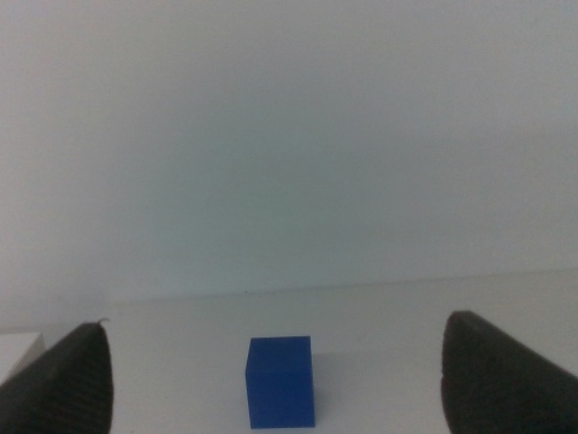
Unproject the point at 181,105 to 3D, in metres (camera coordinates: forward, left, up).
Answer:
(0.586, 0.117, 0.121)

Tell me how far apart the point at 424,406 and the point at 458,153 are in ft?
0.962

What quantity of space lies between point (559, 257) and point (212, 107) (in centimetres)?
44.2

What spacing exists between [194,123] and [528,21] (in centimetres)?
36.4

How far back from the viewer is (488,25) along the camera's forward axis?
22.86 inches

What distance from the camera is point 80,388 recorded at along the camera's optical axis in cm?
9.9

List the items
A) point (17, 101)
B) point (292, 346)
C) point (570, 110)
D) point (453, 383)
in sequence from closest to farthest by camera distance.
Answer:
point (453, 383)
point (292, 346)
point (17, 101)
point (570, 110)

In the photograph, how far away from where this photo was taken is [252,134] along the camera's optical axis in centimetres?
60.0

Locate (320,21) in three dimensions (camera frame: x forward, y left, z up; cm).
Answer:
(56.8, -3.3, 20.2)

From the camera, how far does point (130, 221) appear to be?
62.3 centimetres

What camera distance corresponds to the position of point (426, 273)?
26.14 inches

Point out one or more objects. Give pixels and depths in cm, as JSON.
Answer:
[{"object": "matte blue cube", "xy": [279, 382], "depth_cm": 41.3}]

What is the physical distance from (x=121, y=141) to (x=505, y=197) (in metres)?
0.438

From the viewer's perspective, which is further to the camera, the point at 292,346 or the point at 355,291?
the point at 355,291

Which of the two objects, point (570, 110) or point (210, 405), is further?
point (570, 110)

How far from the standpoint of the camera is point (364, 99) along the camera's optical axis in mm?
596

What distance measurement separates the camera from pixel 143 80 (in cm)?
57.6

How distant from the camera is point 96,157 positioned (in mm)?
598
